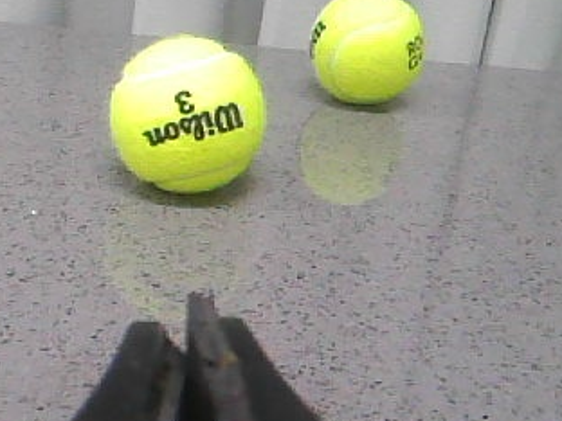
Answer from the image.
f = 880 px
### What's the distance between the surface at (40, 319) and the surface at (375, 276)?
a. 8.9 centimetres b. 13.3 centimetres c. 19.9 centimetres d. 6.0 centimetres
b

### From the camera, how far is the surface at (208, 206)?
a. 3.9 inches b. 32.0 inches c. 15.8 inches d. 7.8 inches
c

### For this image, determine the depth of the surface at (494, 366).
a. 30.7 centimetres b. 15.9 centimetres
a

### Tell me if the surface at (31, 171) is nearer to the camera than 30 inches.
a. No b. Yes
b

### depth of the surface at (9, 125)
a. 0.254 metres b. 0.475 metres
b

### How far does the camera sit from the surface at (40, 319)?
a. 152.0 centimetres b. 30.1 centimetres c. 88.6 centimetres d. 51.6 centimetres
b

